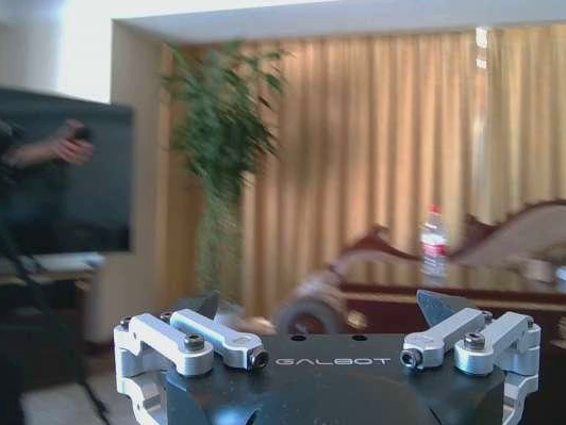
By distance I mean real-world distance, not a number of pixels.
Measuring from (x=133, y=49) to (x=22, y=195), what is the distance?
137.5cm

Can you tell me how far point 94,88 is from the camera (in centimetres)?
282.6

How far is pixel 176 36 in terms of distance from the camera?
3.129 m

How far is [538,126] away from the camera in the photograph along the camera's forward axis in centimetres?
292.8

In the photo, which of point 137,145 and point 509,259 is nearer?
point 509,259

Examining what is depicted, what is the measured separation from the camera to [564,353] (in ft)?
3.271

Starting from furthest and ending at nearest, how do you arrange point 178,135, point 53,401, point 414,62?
point 414,62 → point 178,135 → point 53,401

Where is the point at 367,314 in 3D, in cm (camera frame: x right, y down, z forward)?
(22.5, 27.0, 111.2)

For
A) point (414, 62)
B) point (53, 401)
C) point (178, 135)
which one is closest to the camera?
point (53, 401)

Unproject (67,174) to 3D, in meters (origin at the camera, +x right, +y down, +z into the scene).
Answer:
(-1.228, -0.220, 2.423)

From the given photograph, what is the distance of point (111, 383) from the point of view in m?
2.291

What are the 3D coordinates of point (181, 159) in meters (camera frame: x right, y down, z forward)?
(-0.812, -0.429, 3.385)

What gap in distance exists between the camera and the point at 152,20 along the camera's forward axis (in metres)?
2.835

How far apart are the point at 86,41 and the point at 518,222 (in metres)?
3.019

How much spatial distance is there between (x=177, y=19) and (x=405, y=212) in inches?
82.93

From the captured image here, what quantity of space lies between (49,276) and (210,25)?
1.897 m

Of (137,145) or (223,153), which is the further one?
(137,145)

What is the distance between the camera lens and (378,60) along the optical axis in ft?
10.364

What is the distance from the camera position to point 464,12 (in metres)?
2.580

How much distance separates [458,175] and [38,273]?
2754 mm

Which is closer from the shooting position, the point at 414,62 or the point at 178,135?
the point at 178,135

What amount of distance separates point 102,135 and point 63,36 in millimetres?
927

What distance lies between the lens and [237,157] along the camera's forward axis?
262.8 cm
